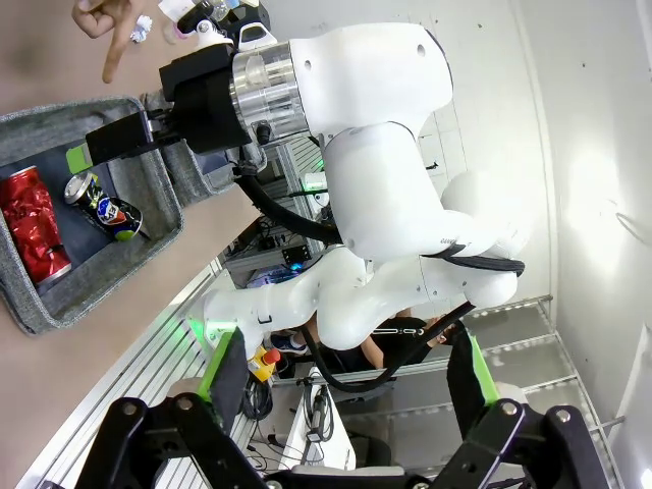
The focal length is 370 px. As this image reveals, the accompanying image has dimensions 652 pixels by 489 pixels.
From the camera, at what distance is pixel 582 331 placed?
2.66 m

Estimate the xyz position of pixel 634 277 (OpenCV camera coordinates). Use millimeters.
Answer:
(1900, 176, 1750)

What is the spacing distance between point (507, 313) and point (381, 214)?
3872 millimetres

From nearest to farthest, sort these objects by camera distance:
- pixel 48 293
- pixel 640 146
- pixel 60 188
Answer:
pixel 48 293 → pixel 60 188 → pixel 640 146

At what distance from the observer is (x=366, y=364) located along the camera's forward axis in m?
2.56

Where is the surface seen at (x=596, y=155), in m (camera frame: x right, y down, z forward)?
(1.816, -0.642, 2.005)

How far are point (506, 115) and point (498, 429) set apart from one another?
3.39 m

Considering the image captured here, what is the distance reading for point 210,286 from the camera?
36.03 inches

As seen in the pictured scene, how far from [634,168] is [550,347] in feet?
6.76

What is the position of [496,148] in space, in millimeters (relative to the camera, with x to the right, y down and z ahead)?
(1494, -909, 3011)

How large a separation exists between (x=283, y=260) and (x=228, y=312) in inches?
47.20

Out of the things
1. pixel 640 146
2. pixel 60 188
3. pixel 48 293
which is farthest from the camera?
pixel 640 146

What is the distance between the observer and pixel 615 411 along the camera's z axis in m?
1.96

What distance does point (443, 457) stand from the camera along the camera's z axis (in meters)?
2.53

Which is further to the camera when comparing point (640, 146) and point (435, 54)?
point (640, 146)

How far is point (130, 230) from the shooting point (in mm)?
451

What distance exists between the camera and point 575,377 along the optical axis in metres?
2.63

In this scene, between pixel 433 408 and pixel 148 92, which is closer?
pixel 148 92

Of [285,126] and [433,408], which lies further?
[433,408]

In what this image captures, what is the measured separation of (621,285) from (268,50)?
2.64 m

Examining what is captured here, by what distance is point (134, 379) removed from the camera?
0.60m

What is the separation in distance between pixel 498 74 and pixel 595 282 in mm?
1906

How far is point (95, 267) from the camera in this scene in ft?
1.39
